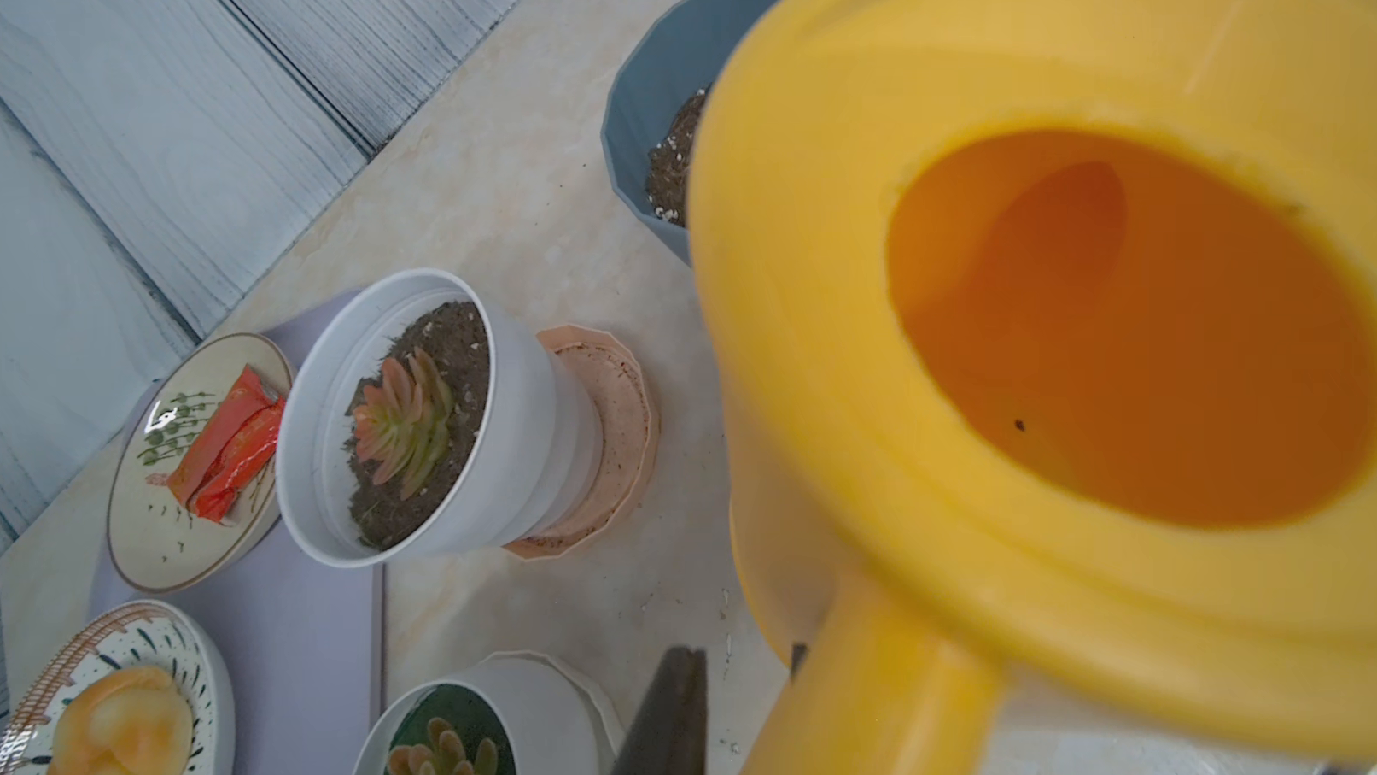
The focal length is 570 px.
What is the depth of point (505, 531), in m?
0.277
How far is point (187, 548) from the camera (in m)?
0.416
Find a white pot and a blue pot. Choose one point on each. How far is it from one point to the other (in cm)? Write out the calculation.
White pot: at (533, 466), depth ≈ 26.8 cm
Blue pot: at (674, 63), depth ≈ 29.3 cm
Offset across the image ≈ 19.8 cm
Depth offset = 29.3 - 26.8 = 2.5 cm
Distance = √(offset across the image² + depth offset²) = √(19.8² + 2.5²) = 20.0 cm
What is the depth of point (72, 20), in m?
0.391
